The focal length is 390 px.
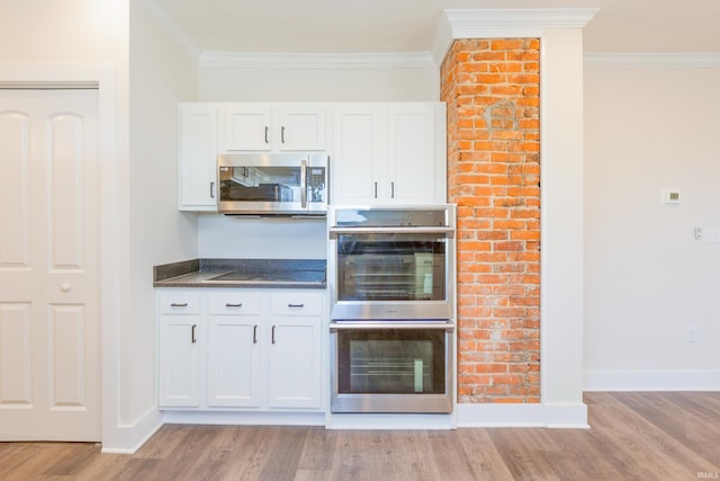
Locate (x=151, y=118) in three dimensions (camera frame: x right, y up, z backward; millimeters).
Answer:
(-1361, 793, -2527)

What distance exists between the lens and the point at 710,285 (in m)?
3.23

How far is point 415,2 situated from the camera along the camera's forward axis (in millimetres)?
2479

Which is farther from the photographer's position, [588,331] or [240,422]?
[588,331]

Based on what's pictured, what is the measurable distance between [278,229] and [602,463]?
2.71 metres

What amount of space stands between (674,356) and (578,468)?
5.92ft

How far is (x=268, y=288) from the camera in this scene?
2.60 m

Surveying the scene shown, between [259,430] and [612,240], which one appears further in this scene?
[612,240]

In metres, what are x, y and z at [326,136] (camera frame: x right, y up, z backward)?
(-0.25, 0.78, -2.91)

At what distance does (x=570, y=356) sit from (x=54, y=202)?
3415 mm

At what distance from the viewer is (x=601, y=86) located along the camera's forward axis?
10.6 ft

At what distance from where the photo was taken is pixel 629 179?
3.22m

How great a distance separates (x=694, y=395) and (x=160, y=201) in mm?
4345

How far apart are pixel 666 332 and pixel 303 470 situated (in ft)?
10.2

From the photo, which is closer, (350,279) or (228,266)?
(350,279)

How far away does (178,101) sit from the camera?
290 cm

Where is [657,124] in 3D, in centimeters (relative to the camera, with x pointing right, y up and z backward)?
(247, 96, -321)

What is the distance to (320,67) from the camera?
328 centimetres

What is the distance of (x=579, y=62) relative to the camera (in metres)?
2.56

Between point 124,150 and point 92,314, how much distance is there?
39.5 inches

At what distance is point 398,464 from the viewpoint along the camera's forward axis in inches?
85.6
